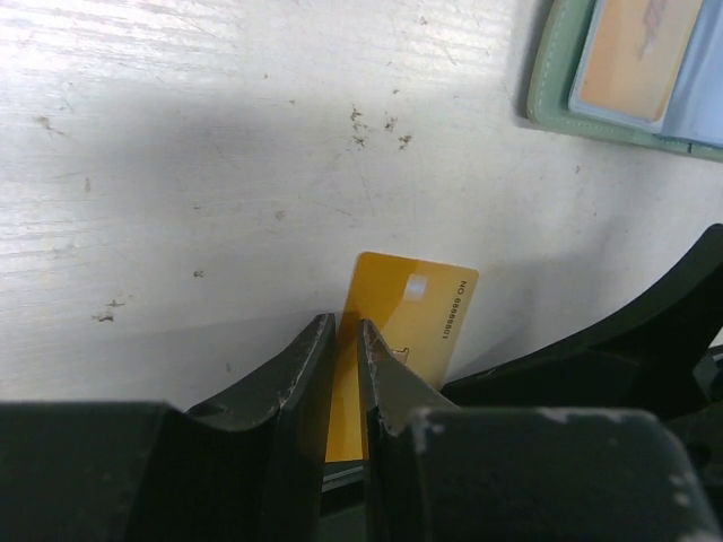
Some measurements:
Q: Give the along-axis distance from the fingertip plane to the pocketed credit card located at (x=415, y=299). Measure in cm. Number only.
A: 1.6
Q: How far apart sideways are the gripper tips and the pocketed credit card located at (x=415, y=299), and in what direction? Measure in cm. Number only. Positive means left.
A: -2.5
